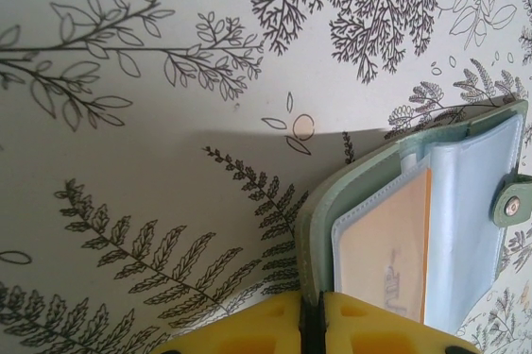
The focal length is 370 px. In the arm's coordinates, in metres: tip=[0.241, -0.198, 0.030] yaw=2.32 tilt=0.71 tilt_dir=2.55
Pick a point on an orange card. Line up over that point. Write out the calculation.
Orange card: at (384, 249)
Going straight down, the gripper lands at: (272, 279)
Offset right in the image ≈ 0.026 m
Offset up in the image ≈ 0.009 m
Image right, in the arm's axes = (cos(yaw), sin(yaw)) = (cos(2.32), sin(2.32)) = (-0.681, 0.732)
Image up, in the arm's axes = (-sin(yaw), cos(yaw)) = (-0.732, -0.681)
Move = offset right × image right + offset up × image up = 0.026 × (-0.681, 0.732) + 0.009 × (-0.732, -0.681) = (-0.024, 0.013) m
Target = tip + move = (0.241, -0.198) + (-0.024, 0.013) = (0.217, -0.185) m
Length of the move = √((-0.024)² + 0.013²) = 0.027 m
Lined up already (within 0.02 m)? 0.027 ≥ 0.02, so no
